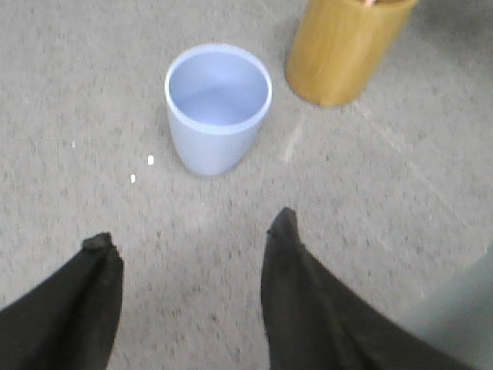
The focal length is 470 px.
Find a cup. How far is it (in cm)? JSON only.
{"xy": [217, 83], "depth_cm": 38.6}
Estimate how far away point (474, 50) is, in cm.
50.8
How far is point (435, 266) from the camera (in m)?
0.396
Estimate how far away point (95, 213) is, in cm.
40.5
